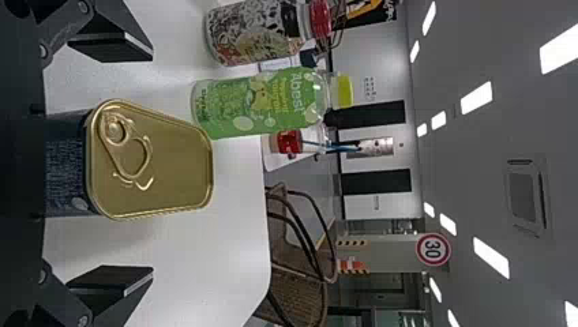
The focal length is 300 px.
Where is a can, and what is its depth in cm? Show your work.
Location: (128, 156)
Endpoints: (129, 102), (129, 218)
Apparent size = 218 - 102 = 116 px
Physical size ≈ 5.6 cm
Depth = focal length * physical size / apparent size = 300 * 5.6 / 116 = 14.5 cm
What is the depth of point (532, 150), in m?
3.031
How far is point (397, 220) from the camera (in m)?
8.289
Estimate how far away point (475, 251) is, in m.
4.692
